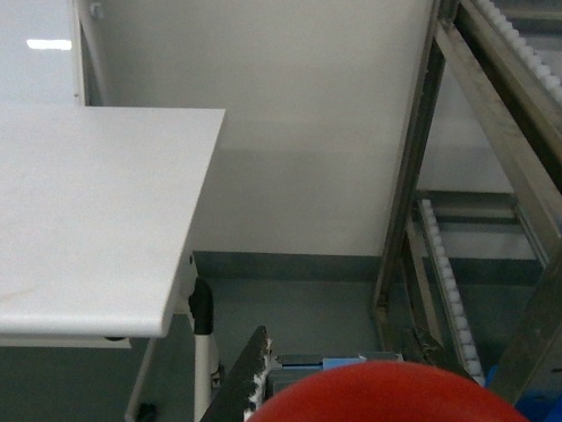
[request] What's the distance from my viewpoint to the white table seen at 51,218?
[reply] The depth is 21.6 inches.
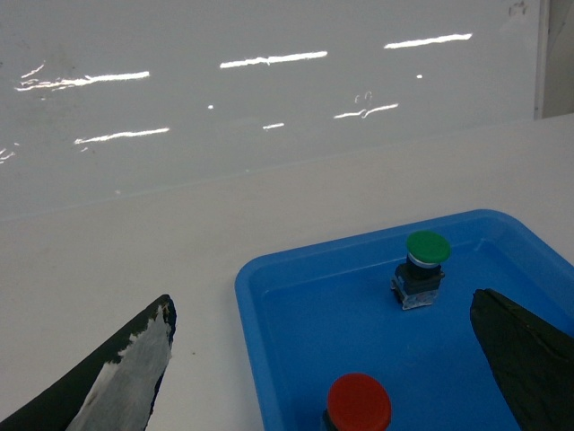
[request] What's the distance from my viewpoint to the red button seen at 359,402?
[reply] The depth is 8.4 inches.
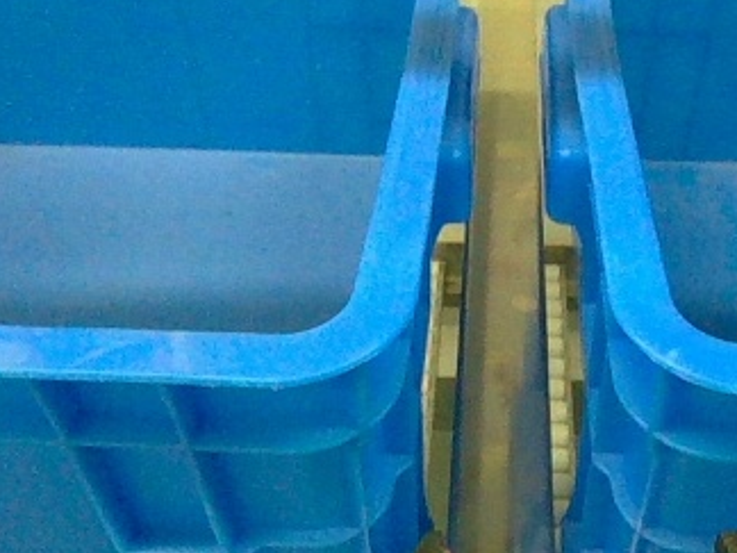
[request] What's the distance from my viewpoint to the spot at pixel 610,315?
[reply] The depth is 7.9 inches.
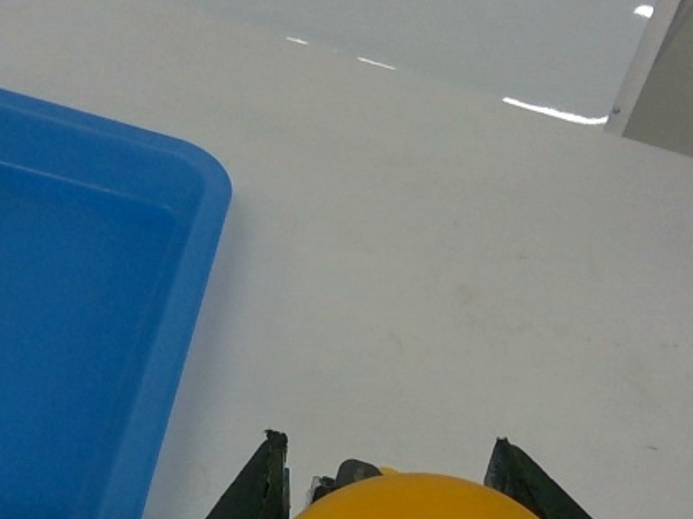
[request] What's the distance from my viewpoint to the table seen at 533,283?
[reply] The depth is 15.9 inches.
